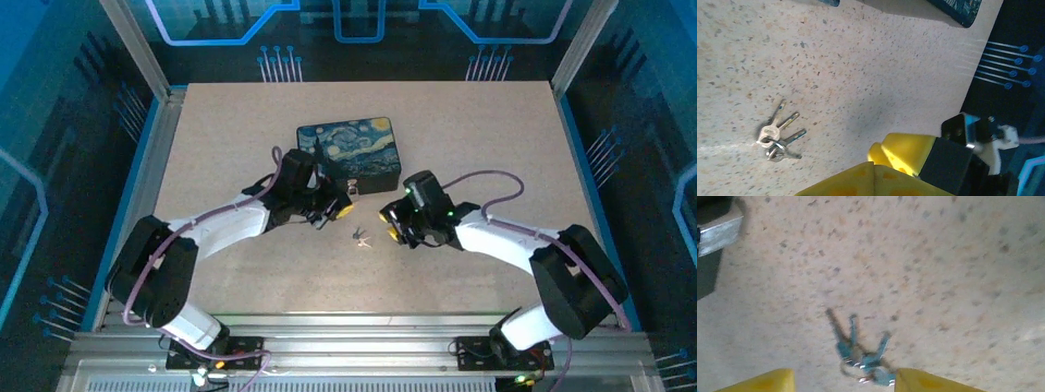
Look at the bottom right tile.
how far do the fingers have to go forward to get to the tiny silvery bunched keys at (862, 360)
69 mm
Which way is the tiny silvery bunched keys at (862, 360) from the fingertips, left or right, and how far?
right by 11 mm
